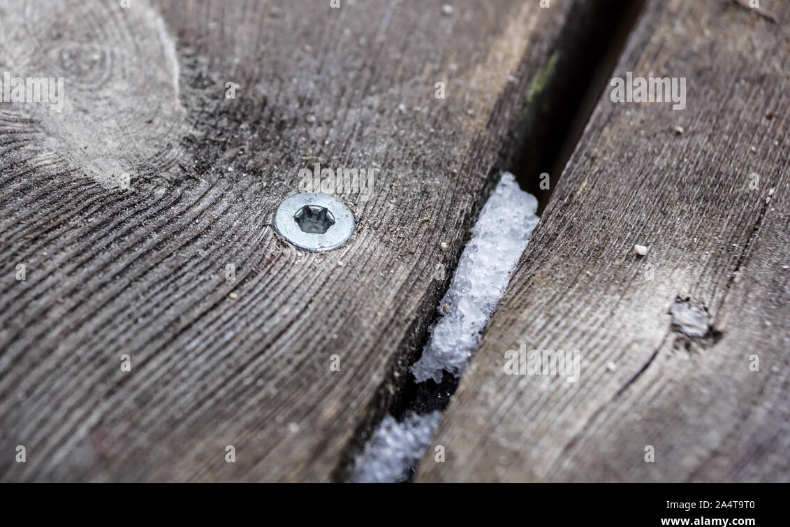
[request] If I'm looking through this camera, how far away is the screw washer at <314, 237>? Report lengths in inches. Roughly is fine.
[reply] That's 6 in.
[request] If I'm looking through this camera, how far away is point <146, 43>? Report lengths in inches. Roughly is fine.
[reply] That's 8 in.
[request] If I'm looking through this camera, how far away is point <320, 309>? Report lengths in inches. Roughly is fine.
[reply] That's 6 in.
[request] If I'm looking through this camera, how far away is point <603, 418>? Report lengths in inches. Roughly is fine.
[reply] That's 6 in.
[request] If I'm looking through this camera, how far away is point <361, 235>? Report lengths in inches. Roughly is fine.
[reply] That's 6 in.
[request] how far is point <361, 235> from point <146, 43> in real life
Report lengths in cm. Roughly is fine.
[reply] Just about 6 cm.
